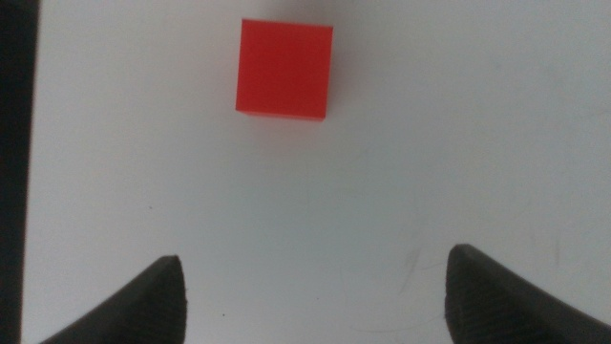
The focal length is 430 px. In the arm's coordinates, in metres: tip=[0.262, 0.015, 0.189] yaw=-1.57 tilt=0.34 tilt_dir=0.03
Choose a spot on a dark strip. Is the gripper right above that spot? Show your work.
Dark strip: pixel (14, 172)
Spot straight below the gripper: (317, 205)
Error right in the picture ≈ -0.197 m
Error up in the picture ≈ 0.031 m
Picture right, in the arm's axes = (cos(yaw), sin(yaw)) = (cos(-1.57), sin(-1.57)) = (0.001, -1.000)
Picture up, in the arm's axes = (-sin(yaw), cos(yaw)) = (1.000, 0.001)
Move = error right × picture right + error up × picture up = -0.197 × (0.001, -1.000) + 0.031 × (1.000, 0.001) = (0.031, 0.197) m
Goal = tip + move = (0.262, 0.015) + (0.031, 0.197) = (0.293, 0.212) m
Distance to move = √(0.031² + 0.197²) = 0.199 m
Lined up (within 0.02 m)? 0.199 ≥ 0.02, so no
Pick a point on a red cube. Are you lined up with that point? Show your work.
Red cube: pixel (284, 66)
Spot straight below the gripper: (317, 205)
Error right in the picture ≈ -0.014 m
Error up in the picture ≈ 0.081 m
Picture right, in the arm's axes = (cos(yaw), sin(yaw)) = (cos(-1.57), sin(-1.57)) = (0.001, -1.000)
Picture up, in the arm's axes = (-sin(yaw), cos(yaw)) = (1.000, 0.001)
Move = error right × picture right + error up × picture up = -0.014 × (0.001, -1.000) + 0.081 × (1.000, 0.001) = (0.081, 0.014) m
Goal = tip + move = (0.262, 0.015) + (0.081, 0.014) = (0.343, 0.029) m
Distance to move = √(0.081² + 0.014²) = 0.082 m
Lined up (within 0.02 m)? 0.082 ≥ 0.02, so no
